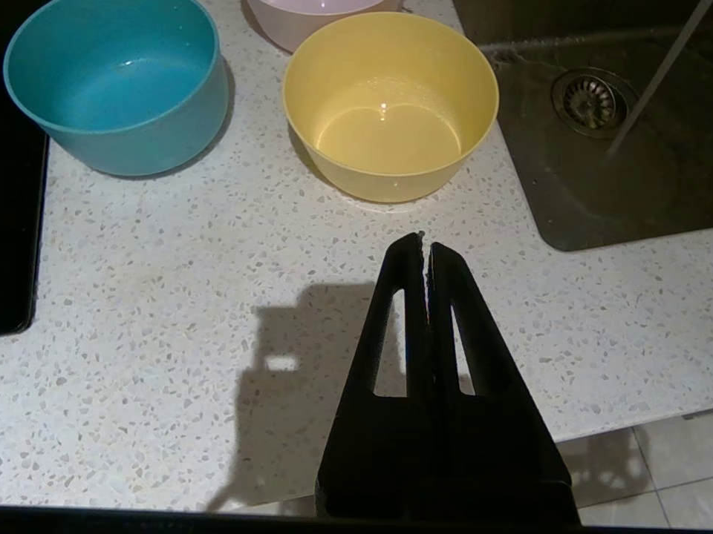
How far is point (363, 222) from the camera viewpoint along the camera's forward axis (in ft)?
0.984

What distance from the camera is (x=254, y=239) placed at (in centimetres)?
29.6

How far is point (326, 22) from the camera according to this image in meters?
0.325

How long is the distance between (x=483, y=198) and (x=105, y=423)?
0.825 feet

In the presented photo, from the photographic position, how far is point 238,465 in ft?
0.798

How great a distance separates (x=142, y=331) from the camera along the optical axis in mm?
274

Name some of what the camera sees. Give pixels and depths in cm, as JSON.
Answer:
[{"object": "yellow bowl", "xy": [391, 104], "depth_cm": 33.7}, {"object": "blue bowl", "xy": [116, 81], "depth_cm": 33.5}]

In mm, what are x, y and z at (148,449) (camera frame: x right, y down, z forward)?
(-105, 93, 246)

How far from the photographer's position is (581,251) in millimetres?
293

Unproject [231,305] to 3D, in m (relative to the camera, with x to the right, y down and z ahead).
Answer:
(-0.071, 0.022, 0.280)

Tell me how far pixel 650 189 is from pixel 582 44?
0.498 ft

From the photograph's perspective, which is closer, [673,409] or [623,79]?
[673,409]

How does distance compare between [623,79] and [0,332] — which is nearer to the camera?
[0,332]

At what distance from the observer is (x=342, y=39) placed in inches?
12.68

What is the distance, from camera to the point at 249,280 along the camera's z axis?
0.937ft

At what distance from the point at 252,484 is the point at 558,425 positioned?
16.2 cm

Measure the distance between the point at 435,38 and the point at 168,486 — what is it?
0.300 meters
